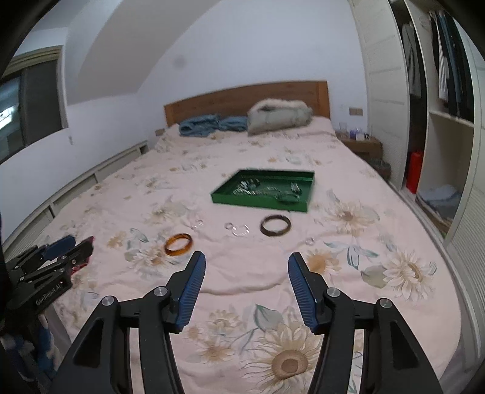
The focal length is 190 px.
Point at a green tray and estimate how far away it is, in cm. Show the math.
Pixel: (280, 179)
Endpoints: (220, 186), (311, 191)
Apparent size = √((311 - 220)² + (191 - 186)²) = 91 px
Physical size ≈ 31.0 cm
Distance = focal length · physical size / apparent size = 190 · 31.0 / 91 = 64.7 cm
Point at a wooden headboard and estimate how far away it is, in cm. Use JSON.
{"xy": [236, 100], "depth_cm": 175.8}
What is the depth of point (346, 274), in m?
0.29
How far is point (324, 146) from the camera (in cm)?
101.9
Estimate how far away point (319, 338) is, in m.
0.21
